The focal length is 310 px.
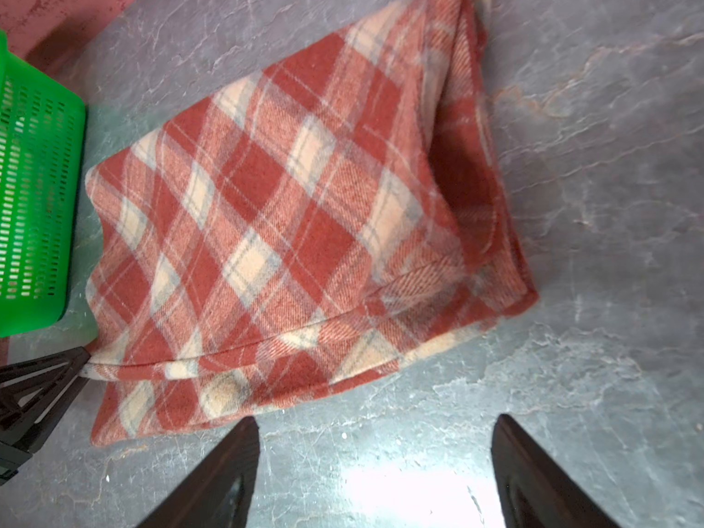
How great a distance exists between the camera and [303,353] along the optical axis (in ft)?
0.690

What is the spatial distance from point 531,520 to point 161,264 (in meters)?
0.325

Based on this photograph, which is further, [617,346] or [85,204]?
[85,204]

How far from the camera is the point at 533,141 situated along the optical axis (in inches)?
6.40

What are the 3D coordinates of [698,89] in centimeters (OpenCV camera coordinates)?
(15.7, -7.4, 12.9)

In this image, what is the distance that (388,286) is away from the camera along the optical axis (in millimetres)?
174

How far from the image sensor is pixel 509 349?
16.0 cm

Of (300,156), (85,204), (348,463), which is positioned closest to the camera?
(348,463)

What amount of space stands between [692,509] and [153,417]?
35.6 cm

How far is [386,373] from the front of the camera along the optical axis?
0.590 feet

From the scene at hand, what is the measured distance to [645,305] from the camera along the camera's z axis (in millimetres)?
133

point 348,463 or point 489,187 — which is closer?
point 489,187

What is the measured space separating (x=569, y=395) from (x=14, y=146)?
592 millimetres

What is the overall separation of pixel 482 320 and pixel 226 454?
12.4 cm

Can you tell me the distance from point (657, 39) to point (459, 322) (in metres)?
0.160

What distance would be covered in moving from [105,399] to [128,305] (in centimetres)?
9.9

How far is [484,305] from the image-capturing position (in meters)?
0.152

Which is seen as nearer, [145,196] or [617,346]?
[617,346]

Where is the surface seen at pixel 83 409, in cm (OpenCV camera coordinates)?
(-31.6, 16.1, 39.0)

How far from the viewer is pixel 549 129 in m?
0.159

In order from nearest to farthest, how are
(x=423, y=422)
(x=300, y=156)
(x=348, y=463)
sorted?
(x=423, y=422) < (x=348, y=463) < (x=300, y=156)

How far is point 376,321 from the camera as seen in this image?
0.181m

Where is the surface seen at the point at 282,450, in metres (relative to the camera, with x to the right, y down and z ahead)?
(-0.049, 0.127, 0.231)
